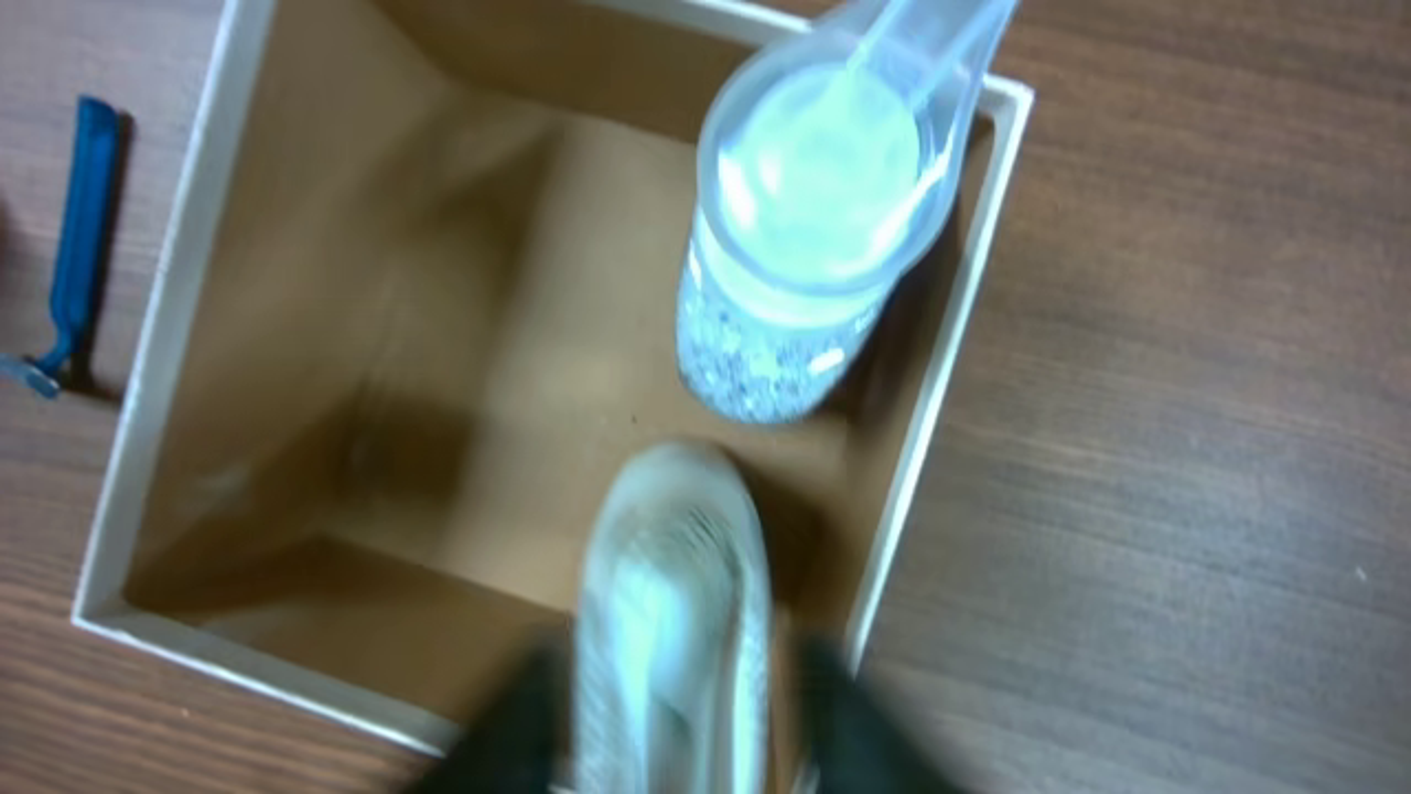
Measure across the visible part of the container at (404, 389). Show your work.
Physical span ≈ 18.7 cm
Edge pixels: (161, 263), (921, 468)
Span in the image = √((921 - 161)² + (468 - 263)²) = 787 px
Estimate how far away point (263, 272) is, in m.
0.197
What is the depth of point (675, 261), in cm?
26.2
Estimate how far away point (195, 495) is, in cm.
19.9
